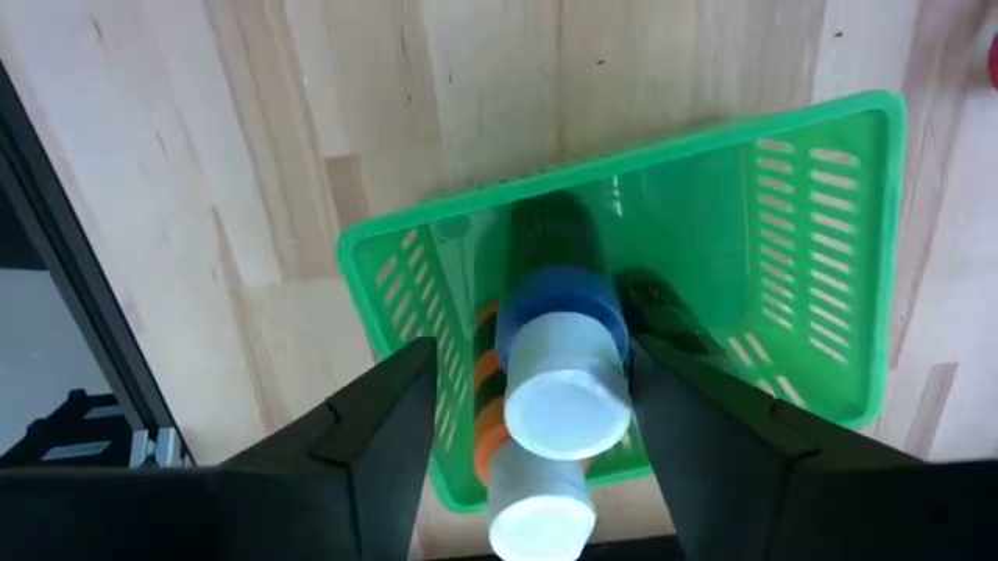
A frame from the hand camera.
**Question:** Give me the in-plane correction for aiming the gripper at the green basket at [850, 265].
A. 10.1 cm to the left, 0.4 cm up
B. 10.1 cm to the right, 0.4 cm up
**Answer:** B

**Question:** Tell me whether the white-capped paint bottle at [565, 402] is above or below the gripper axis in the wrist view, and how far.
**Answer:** 0.5 cm down

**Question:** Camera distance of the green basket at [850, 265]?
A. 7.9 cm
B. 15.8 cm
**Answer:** B

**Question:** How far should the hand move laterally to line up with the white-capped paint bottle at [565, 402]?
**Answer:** 0.4 cm to the right

